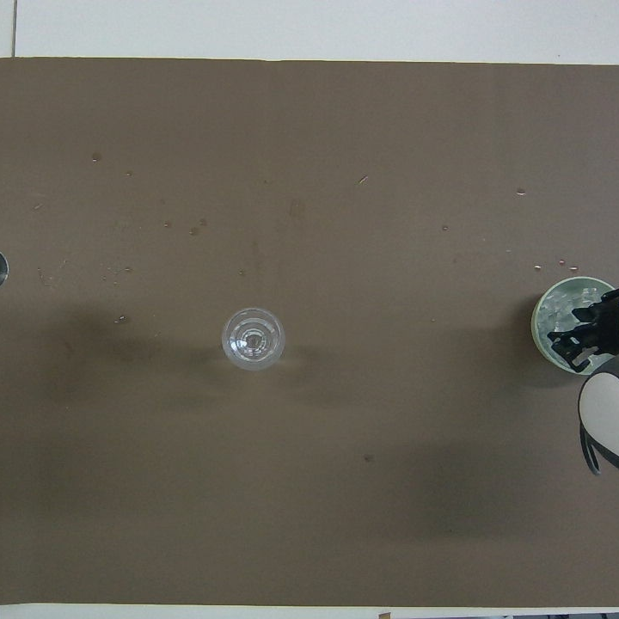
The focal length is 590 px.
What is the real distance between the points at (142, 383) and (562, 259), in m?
0.641
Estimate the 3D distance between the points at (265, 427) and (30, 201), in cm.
48.1
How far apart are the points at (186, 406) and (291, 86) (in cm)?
50.2
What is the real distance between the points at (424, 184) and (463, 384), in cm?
30.1
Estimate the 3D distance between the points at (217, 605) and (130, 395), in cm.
31.4
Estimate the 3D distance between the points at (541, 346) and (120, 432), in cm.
60.7
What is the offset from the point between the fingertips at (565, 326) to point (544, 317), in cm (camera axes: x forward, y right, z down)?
0.7, -2.5, -1.2
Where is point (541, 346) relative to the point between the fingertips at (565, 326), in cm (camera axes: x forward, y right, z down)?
0.6, -3.1, 2.9
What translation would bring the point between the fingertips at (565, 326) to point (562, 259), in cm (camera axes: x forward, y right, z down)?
4.6, 2.0, -9.7
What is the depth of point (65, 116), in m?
0.888
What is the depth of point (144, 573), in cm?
81.4
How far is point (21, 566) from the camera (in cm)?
81.4
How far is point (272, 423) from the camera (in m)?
0.842
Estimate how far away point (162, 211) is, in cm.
87.8
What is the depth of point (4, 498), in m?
0.818
